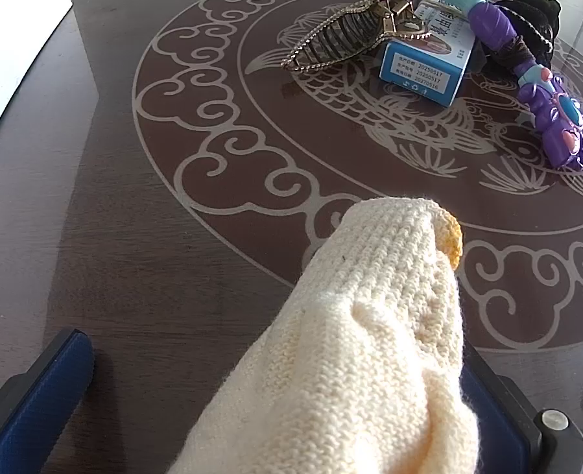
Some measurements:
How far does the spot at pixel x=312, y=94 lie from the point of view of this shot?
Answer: Roughly 0.192 meters.
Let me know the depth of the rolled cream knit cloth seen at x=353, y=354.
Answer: Roughly 0.069 meters.
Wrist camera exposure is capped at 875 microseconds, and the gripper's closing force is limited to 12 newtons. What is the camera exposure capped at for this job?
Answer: The camera exposure is capped at 875 microseconds.
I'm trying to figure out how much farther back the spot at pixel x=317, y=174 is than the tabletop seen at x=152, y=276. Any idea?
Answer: Roughly 0.029 meters.
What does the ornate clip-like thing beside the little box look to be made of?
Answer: It seems to be made of bronze- or gold-coloured metal.
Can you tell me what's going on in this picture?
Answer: A cream knitted item sits between dark blue gripper fingers above a dark brown table with swirling decorations, with a small box, a metallic ornate clip and a purple object near the far side.
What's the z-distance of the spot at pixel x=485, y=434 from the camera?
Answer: Roughly 0.079 meters.
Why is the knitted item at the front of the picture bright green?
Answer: It isn't green; the knitted item is a cream or off-white colour.
